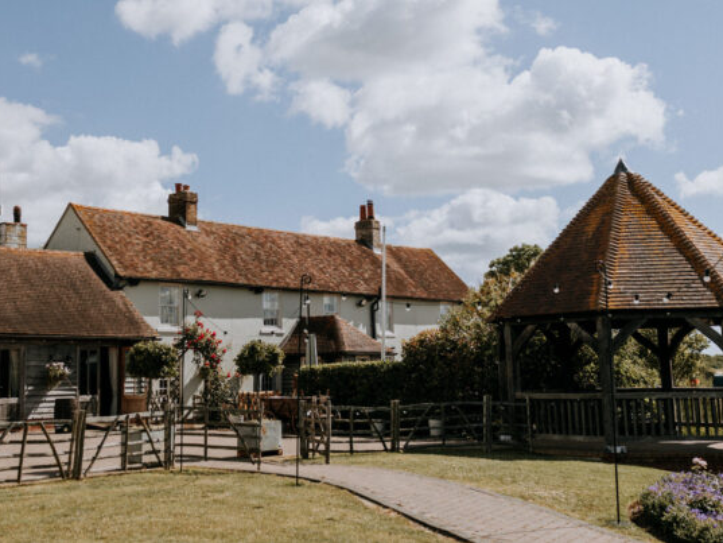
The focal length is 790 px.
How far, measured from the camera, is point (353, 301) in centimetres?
3728

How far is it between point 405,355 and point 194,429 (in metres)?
7.04

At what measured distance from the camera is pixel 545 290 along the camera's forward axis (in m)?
19.3

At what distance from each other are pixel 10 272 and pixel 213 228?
439 inches

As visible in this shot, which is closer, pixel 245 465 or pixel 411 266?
pixel 245 465

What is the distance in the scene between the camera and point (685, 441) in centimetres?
1751

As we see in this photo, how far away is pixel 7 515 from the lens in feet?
34.6

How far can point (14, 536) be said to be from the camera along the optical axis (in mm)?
9253

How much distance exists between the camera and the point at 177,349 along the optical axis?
27265mm

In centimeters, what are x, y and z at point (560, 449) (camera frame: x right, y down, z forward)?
(460, 412, 1849)

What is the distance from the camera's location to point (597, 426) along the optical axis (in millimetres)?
17981

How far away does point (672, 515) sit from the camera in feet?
34.7

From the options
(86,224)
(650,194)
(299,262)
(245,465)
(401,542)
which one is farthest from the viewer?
(299,262)

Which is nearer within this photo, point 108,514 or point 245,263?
point 108,514

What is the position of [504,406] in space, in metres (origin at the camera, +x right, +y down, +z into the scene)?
(3.57, 3.38, 19.99)

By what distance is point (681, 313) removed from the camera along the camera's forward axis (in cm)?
1730

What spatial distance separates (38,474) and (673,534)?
11.0 metres

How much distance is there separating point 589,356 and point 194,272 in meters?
16.3

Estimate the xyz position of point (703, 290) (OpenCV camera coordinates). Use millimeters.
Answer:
(7464, 413, 17633)

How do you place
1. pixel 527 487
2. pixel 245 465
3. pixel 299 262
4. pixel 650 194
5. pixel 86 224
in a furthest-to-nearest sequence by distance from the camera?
1. pixel 299 262
2. pixel 86 224
3. pixel 650 194
4. pixel 245 465
5. pixel 527 487

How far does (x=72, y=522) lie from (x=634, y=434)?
42.7 ft

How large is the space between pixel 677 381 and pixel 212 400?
22.5 metres

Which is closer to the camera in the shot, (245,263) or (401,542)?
(401,542)
